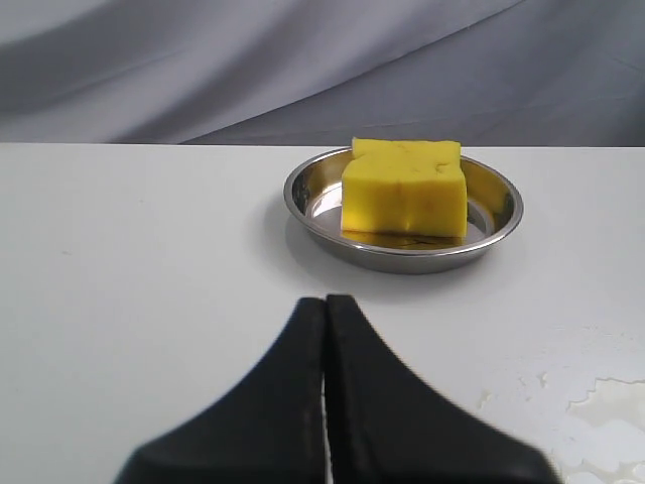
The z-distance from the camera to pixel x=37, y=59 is 103 centimetres.
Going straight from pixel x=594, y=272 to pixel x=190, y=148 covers 49 centimetres.
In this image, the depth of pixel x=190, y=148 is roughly 66 centimetres.
